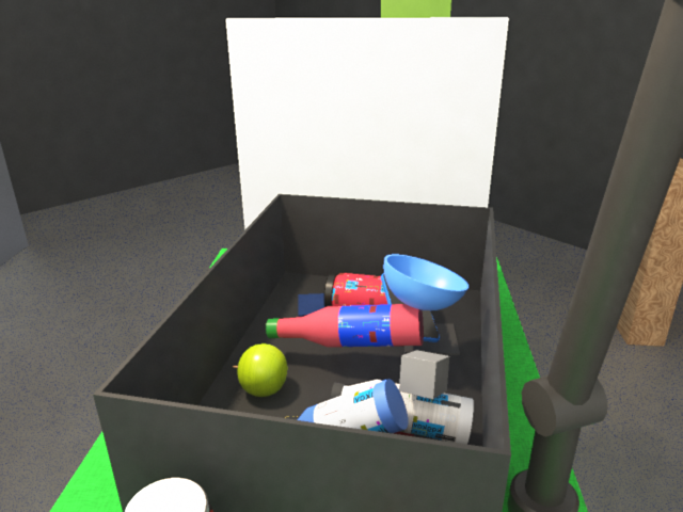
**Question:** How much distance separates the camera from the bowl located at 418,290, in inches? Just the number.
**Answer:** 29.4

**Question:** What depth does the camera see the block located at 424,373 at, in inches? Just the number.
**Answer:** 26.0

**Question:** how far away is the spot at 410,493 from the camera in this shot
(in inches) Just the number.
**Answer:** 20.9

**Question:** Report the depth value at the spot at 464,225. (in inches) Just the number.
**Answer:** 40.7

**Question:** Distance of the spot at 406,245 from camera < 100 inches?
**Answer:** yes

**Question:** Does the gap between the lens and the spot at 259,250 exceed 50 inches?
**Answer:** no

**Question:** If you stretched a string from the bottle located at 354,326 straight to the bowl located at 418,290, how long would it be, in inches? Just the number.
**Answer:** 4.6

